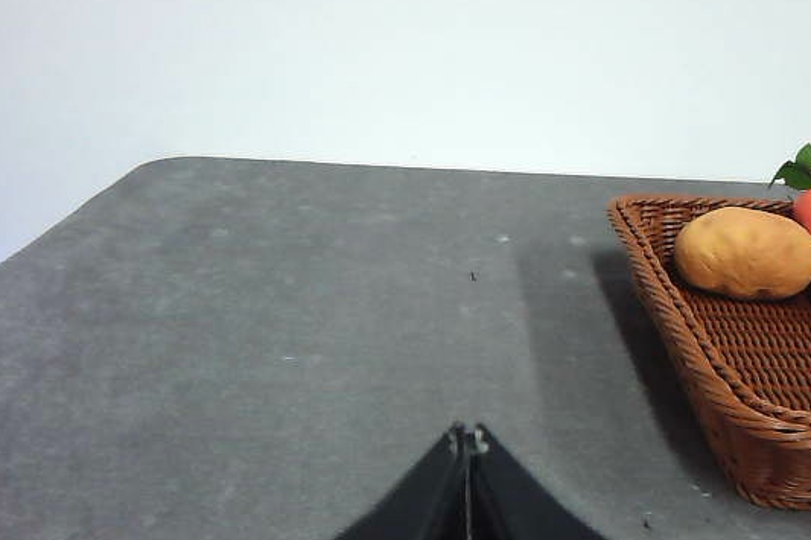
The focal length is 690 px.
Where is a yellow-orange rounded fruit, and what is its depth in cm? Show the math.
Pixel: (735, 253)
Opposite edges: (736, 296), (758, 211)
Span in pixels = sqrt((758 - 736)^2 + (296 - 211)^2) = 88 px
Actual span: about 5.9 cm
Depth = focal length * actual span / span in pixels = 690 * 5.9 / 88 = 46.3 cm
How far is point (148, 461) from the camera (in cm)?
31.5
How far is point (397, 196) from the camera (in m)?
0.665
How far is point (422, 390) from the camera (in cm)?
37.8
